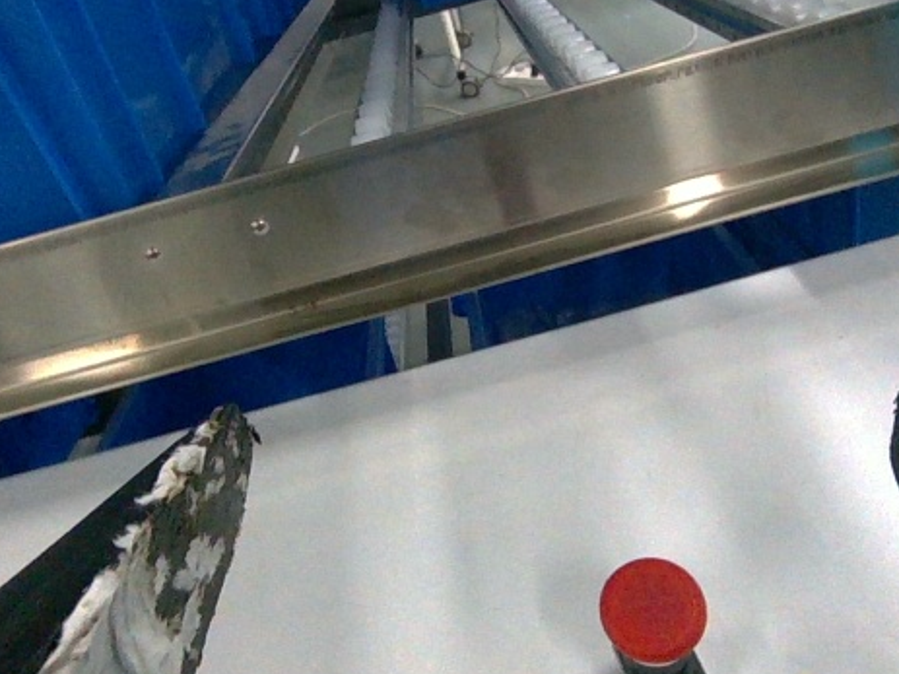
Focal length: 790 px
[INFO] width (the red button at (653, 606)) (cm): 3.7
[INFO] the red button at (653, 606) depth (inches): 11.0
